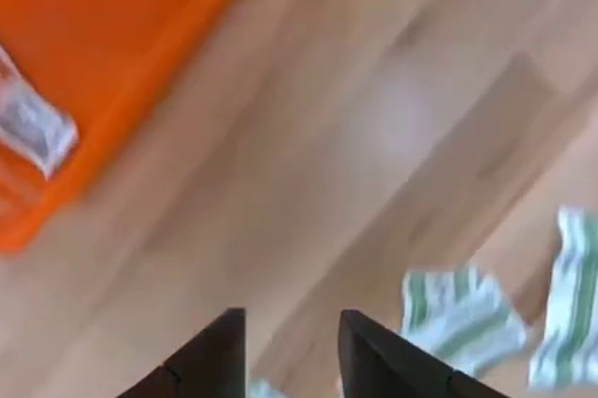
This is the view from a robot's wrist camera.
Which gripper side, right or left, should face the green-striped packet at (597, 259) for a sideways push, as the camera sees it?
right

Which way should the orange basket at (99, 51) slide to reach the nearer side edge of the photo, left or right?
left

